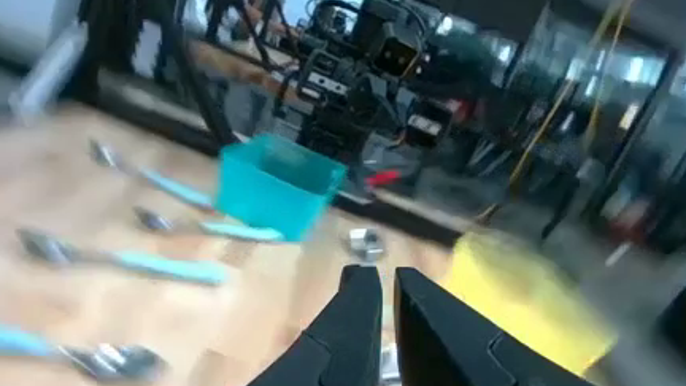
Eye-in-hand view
<question>Check which of the spot at pixel (669,334) and the spot at pixel (315,356) is farther from the camera.</question>
<answer>The spot at pixel (669,334), it's more distant.</answer>
<question>Could you check if the spot at pixel (589,353) is closer to the camera than 30 cm? Yes or no?</question>
<answer>no</answer>
<question>Tell me the distance from the camera to the spot at pixel (91,0).</question>
<answer>69.2 cm from the camera.</answer>
<question>Depth estimate for the spot at pixel (67,326), please.</question>
<answer>Somewhere near 32.8 cm.</answer>
<question>Tell me if the spot at pixel (48,50) is nearer to the camera than 40 cm. Yes or no?</question>
<answer>no</answer>
<question>From the camera, how far is the spot at pixel (167,375)?</question>
<answer>Its depth is about 32.4 cm.</answer>
